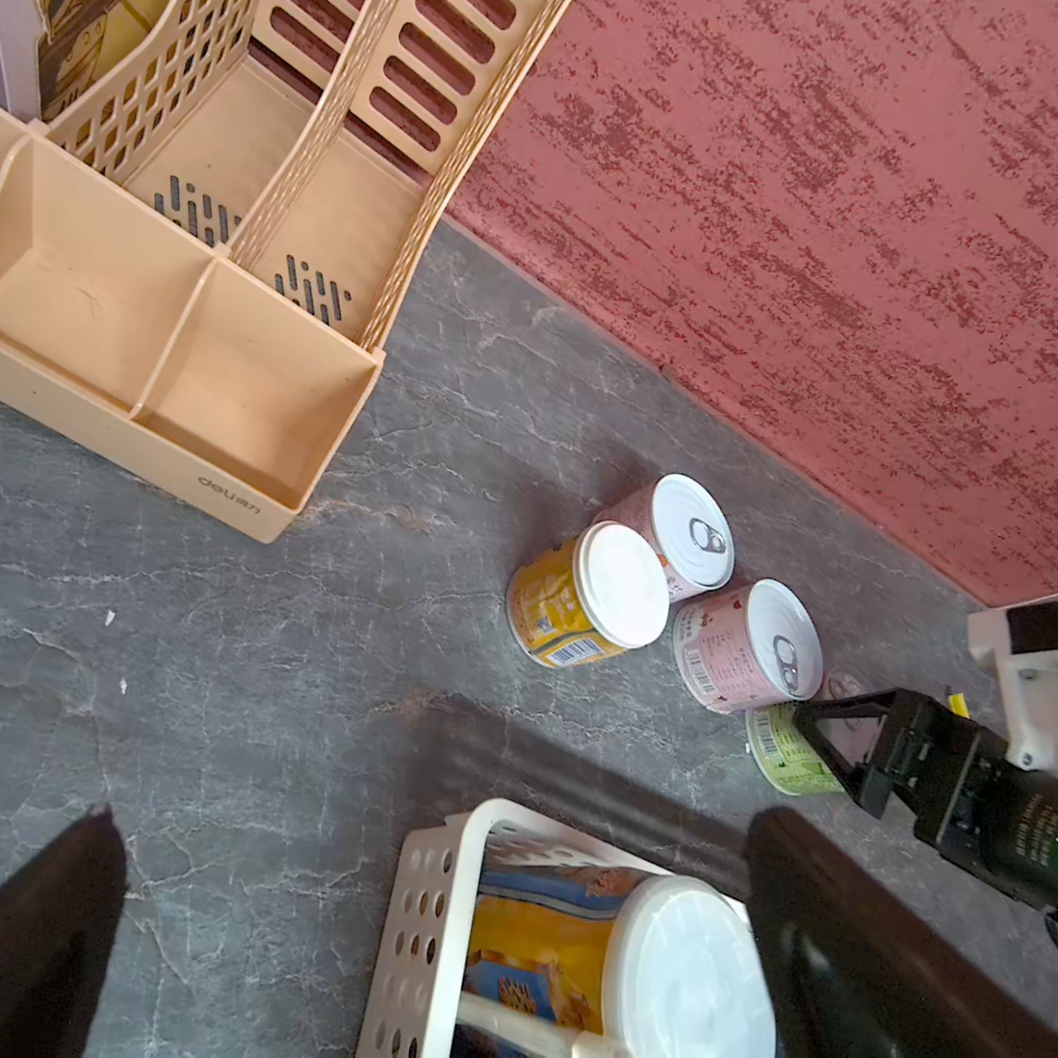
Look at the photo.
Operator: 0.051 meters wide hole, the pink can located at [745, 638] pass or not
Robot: No
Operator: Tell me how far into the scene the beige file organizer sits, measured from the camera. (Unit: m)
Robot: Approx. 0.308 meters
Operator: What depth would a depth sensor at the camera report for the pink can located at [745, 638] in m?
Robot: Approx. 0.421 meters
